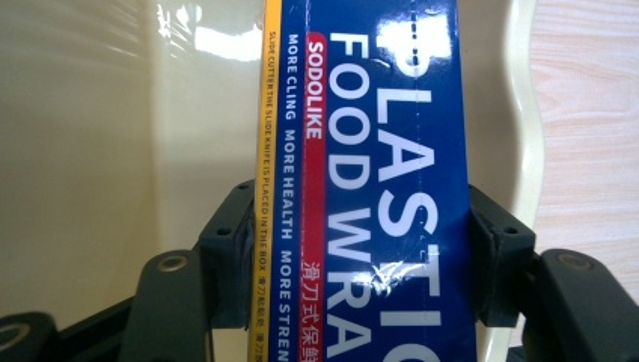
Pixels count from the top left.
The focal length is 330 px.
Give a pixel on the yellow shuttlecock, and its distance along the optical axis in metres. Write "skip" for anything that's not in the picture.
skip
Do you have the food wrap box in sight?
yes
